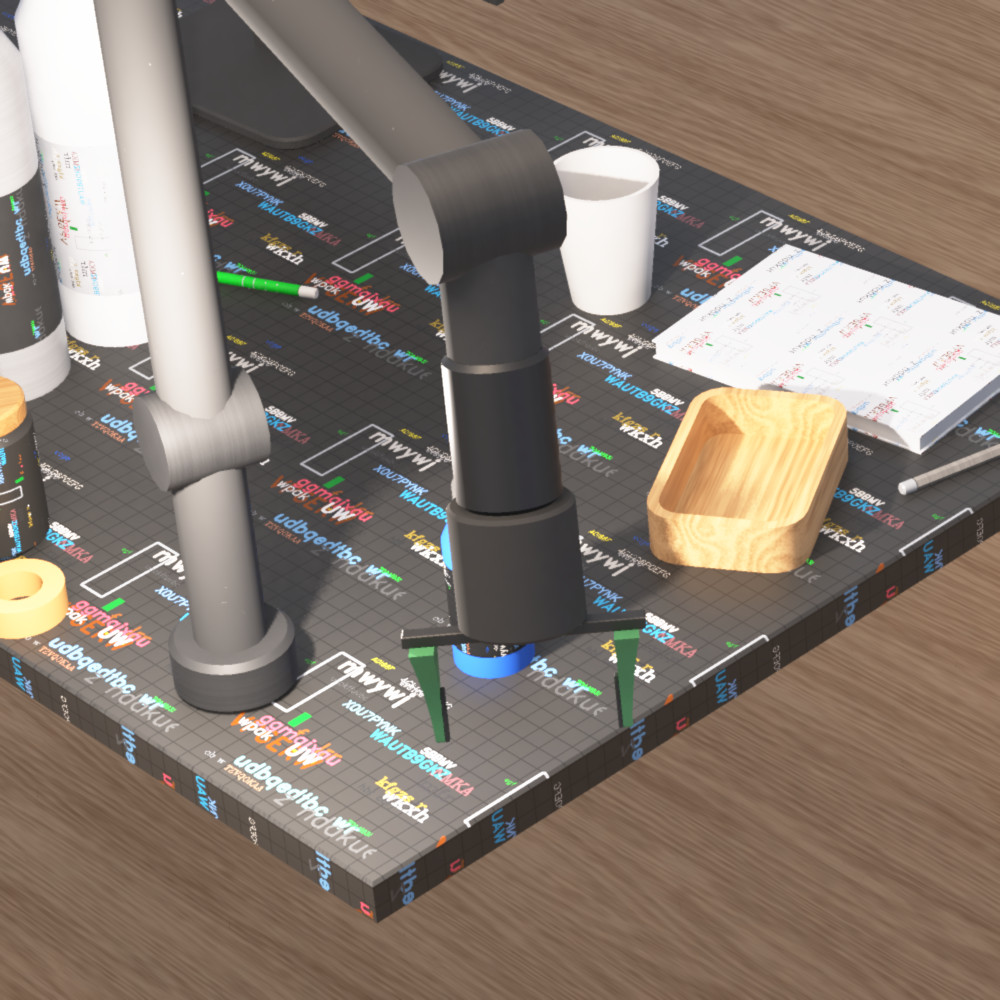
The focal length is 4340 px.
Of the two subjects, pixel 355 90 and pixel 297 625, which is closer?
pixel 355 90

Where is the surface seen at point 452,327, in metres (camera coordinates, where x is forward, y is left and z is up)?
(2.013, 0.022, 0.080)

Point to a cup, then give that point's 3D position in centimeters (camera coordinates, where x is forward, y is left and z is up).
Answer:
(609, 227), at (287.7, -7.3, 18.1)

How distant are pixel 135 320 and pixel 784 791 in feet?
3.722

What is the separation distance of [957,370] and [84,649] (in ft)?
1.960

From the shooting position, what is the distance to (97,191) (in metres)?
2.877

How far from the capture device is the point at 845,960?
144.72 inches

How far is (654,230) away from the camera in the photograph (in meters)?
2.911

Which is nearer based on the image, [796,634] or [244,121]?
[796,634]

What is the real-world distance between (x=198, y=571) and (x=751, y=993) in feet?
4.042

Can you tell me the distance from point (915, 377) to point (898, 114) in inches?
83.98

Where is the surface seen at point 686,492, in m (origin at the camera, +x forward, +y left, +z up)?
(2.732, -0.117, 0.005)

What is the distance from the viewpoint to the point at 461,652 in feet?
8.490

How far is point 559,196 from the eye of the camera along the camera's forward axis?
6.530 feet

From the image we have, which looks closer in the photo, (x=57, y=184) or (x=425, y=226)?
(x=425, y=226)

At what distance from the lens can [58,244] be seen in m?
2.919

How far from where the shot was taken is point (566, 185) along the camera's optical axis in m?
2.925

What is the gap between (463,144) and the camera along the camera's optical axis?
79.10 inches
